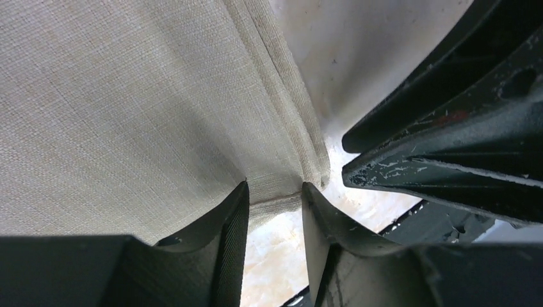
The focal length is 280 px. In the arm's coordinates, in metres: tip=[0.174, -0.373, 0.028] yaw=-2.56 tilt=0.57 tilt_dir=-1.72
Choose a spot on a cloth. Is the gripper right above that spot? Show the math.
Cloth: at (157, 110)
Spot straight below the gripper: (270, 182)
Gap right in the picture ≈ -0.052 m
Gap up in the picture ≈ 0.047 m
Picture right, in the arm's axes = (cos(yaw), sin(yaw)) = (cos(-2.56), sin(-2.56)) = (-0.836, -0.549)
Picture up, in the arm's axes = (-sin(yaw), cos(yaw)) = (0.549, -0.836)
Move = gap right × picture right + gap up × picture up = -0.052 × (-0.836, -0.549) + 0.047 × (0.549, -0.836) = (0.069, -0.011) m
Target = tip + move = (0.174, -0.373) + (0.069, -0.011) = (0.243, -0.384) m
Length of the move = √(0.069² + (-0.011)²) = 0.070 m
Lined up (within 0.02 m)? 0.070 ≥ 0.02, so no
